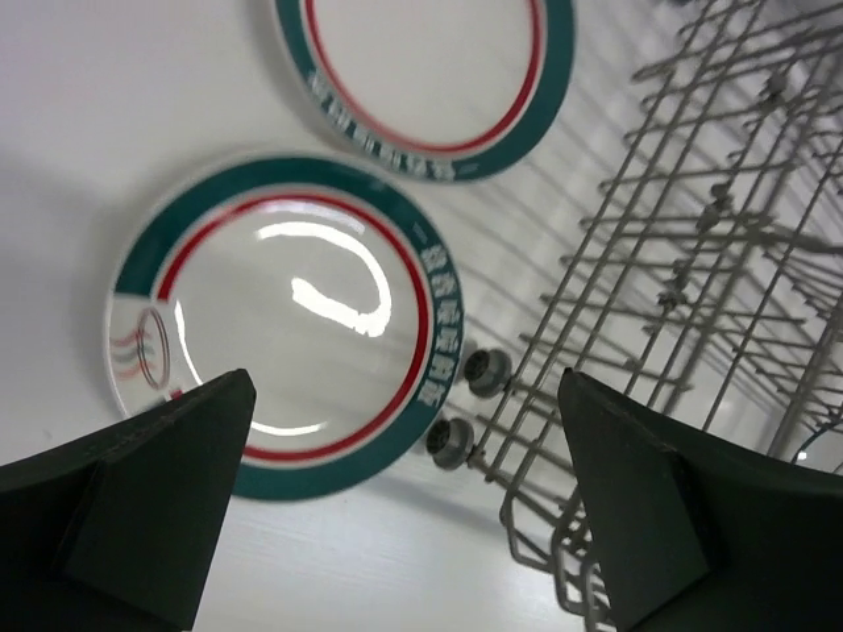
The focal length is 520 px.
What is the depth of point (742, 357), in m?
0.490
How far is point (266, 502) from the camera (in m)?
0.288
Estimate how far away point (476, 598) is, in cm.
39.4
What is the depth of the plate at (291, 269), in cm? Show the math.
Physical size ≈ 19.4 cm
Edges: (150, 221), (429, 423)
Size in pixels = √((429 - 150)² + (423 - 221)²) = 344 px
Depth = focal length · physical size / size in pixels = 520 · 19.4 / 344 = 29.3 cm
